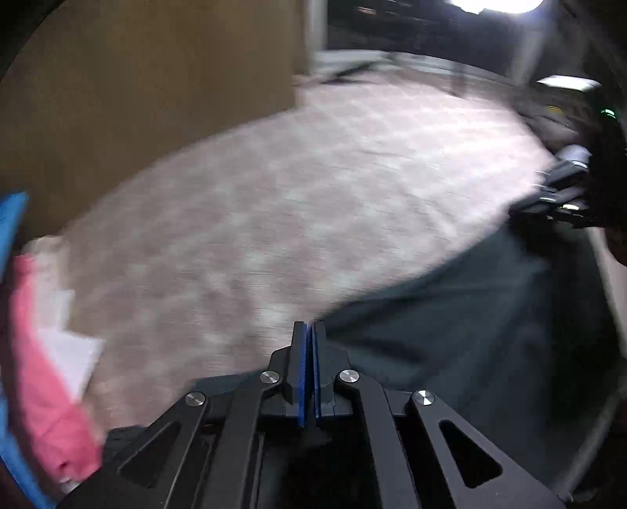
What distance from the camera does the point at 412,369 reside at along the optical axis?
123 mm

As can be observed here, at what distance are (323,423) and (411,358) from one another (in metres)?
0.084

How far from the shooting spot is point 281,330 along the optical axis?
14.7 cm

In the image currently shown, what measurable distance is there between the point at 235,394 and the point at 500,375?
6.40 inches

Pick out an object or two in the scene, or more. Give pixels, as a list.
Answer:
- bright light (495, 3)

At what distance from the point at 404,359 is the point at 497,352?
7.5cm

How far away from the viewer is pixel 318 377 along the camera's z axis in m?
0.077

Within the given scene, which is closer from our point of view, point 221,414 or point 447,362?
point 221,414

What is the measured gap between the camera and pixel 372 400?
0.211 feet

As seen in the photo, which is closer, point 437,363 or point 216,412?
point 216,412

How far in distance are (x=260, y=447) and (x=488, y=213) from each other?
0.864 feet

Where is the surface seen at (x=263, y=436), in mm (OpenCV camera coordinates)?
(-15, 53, 60)

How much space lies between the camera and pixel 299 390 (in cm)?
7.0

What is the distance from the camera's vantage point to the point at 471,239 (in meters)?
0.179

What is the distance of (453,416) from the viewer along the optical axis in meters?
0.053

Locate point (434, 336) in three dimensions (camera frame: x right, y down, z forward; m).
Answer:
(0.077, 0.044, 0.133)

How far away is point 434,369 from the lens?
122 mm
